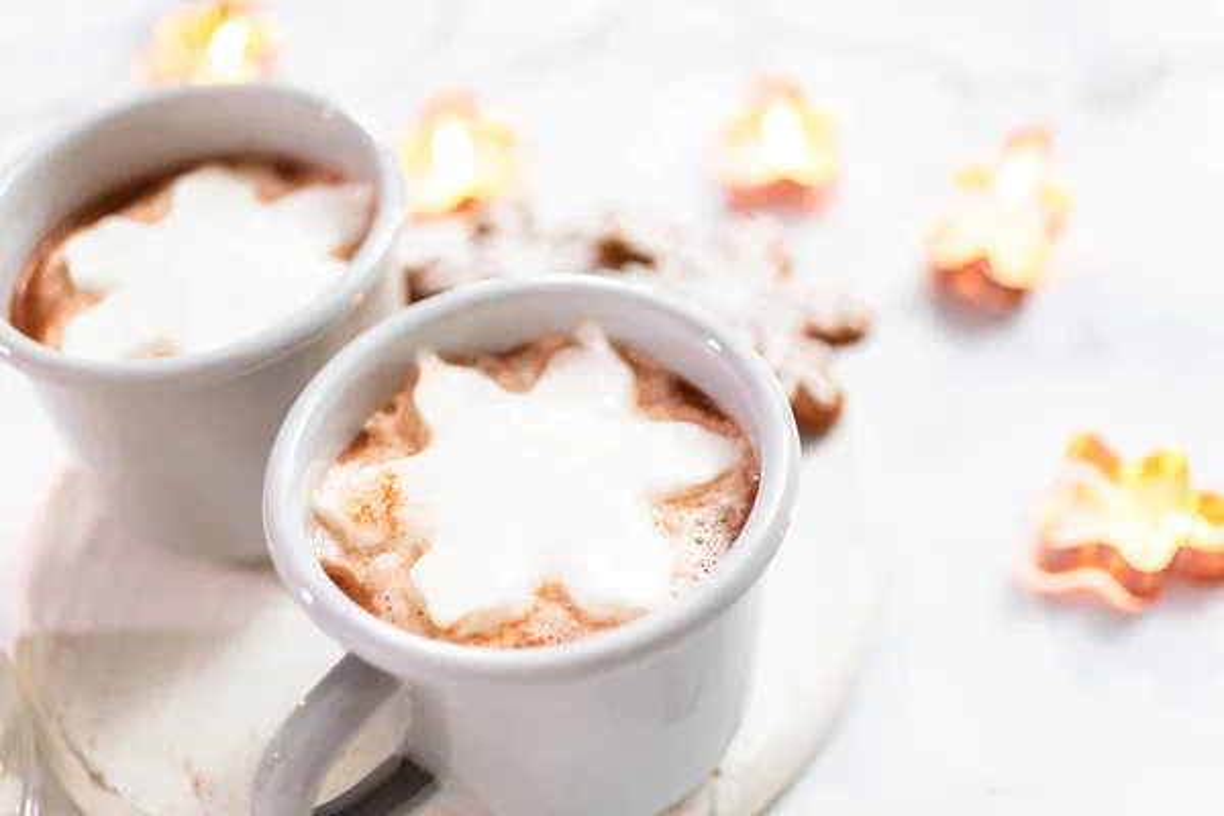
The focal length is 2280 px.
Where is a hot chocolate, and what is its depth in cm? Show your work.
Pixel: (535, 492)
Endpoints: (315, 533), (751, 455)
Apparent size = sqrt((751 - 315)^2 + (533 - 455)^2) = 443 px
True size ≈ 7.1 cm
Distance = focal length * true size / apparent size = 2280 * 7.1 / 443 = 36.5 cm
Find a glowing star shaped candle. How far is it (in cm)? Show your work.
Pixel: (1000, 227)
Endpoints: (965, 300), (1043, 131)
Apparent size = sqrt((1043 - 965)^2 + (300 - 131)^2) = 186 px
True size ≈ 3.9 cm
Distance = focal length * true size / apparent size = 2280 * 3.9 / 186 = 47.8 cm
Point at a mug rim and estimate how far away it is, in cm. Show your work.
Pixel: (541, 657)
Endpoints: (268, 539), (798, 466)
Apparent size = sqrt((798 - 268)^2 + (539 - 466)^2) = 535 px
True size ≈ 8.3 cm
Distance = focal length * true size / apparent size = 2280 * 8.3 / 535 = 35.4 cm
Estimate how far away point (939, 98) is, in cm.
51.8
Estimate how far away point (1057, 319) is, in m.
0.464
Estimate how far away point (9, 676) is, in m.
0.401
